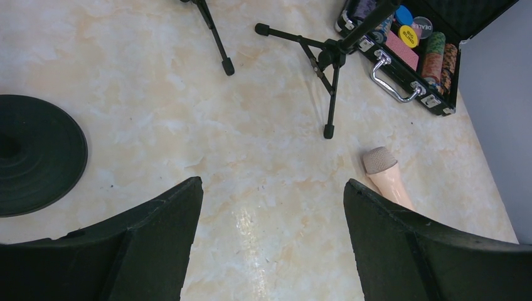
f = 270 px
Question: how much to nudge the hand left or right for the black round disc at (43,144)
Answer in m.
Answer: 0.205 m left

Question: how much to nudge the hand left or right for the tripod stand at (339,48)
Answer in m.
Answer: 0.094 m right

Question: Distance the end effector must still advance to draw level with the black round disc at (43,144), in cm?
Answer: 7.9 cm

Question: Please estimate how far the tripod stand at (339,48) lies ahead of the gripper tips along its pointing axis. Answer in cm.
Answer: 26.5 cm

